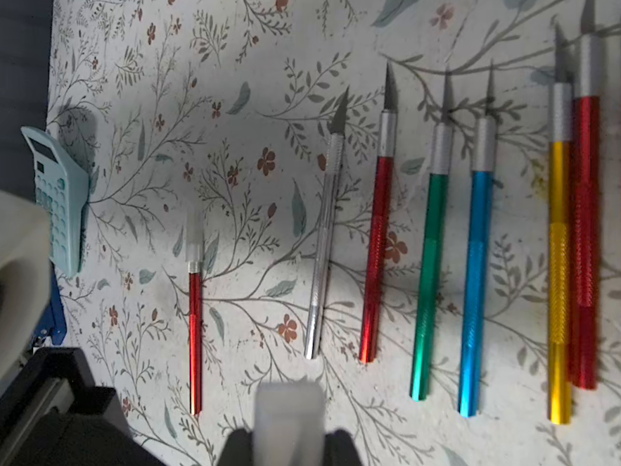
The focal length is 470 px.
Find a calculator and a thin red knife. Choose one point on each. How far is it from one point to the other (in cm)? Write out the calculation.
Calculator: pixel (61, 179), depth ≈ 49.1 cm
Thin red knife: pixel (389, 91), depth ≈ 22.9 cm
Gap in the image plane ≈ 29.0 cm
Depth gap = 49.1 - 22.9 = 26.2 cm
Distance = sqrt(gap in the image plane^2 + depth gap^2) = sqrt(29.0^2 + 26.2^2) = 39.1 cm
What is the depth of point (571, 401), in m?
0.169
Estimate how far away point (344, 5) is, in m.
0.255
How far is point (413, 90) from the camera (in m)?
0.222
